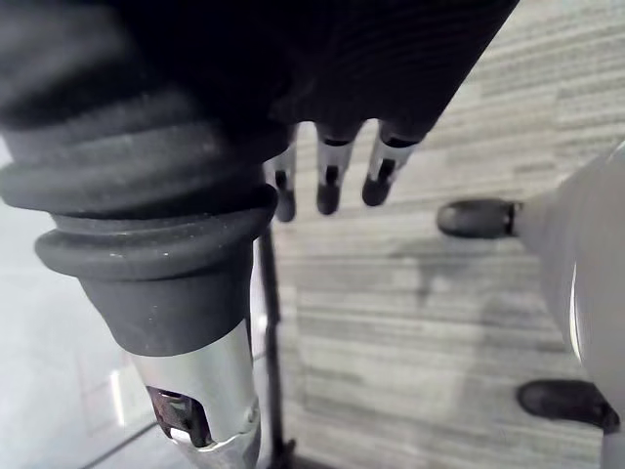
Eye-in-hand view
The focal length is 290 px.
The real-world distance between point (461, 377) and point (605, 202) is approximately forty-nine centimetres.
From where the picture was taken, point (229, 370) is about eight centimetres away.
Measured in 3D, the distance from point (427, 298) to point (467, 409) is twenty-two centimetres.
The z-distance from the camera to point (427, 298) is fifty-seven centimetres.
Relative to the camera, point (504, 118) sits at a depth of forty-eight centimetres.
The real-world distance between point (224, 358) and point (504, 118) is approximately fifty-eight centimetres.
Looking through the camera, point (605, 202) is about seventeen centimetres away.
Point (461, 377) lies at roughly fifty-six centimetres from the camera.
